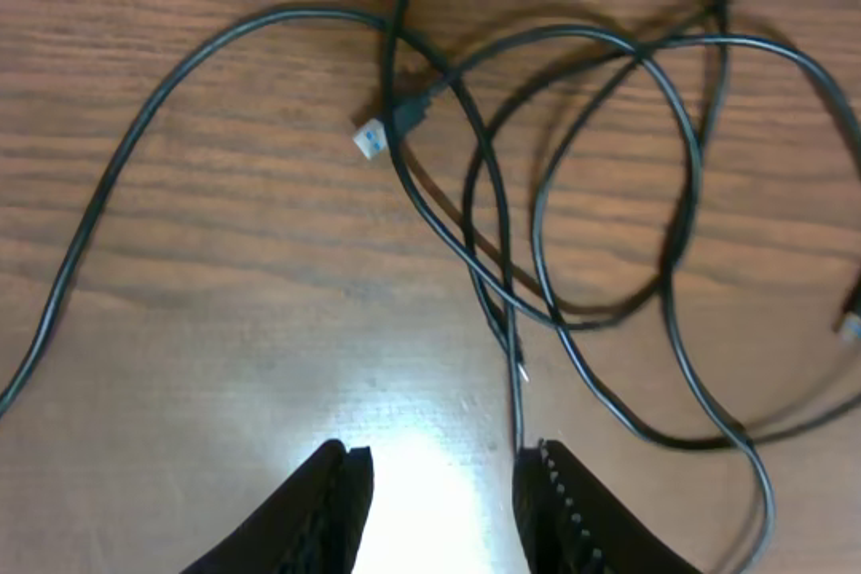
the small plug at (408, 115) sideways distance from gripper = 1.4 cm to the left.
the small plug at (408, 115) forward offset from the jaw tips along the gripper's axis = 14.8 cm.
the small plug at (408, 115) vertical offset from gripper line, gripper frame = 4.2 cm up.
